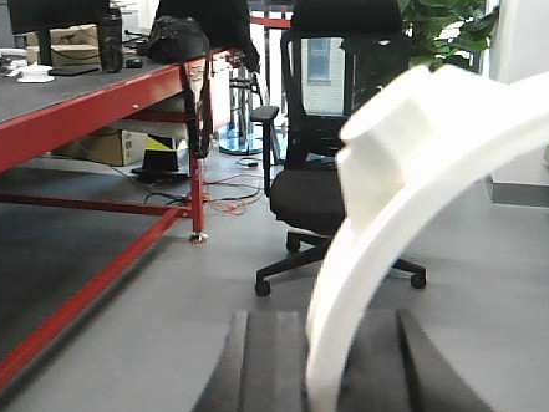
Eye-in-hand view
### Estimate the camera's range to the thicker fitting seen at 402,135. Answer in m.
0.09 m

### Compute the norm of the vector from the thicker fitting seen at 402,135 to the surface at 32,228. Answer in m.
2.97 m

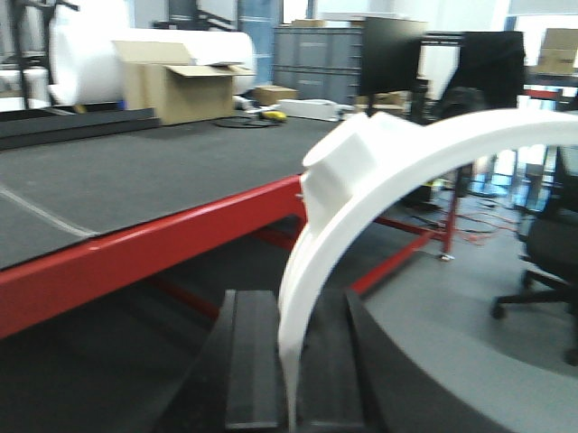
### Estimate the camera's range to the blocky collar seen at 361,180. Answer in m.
0.10 m

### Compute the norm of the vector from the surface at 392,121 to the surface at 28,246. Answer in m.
0.84 m

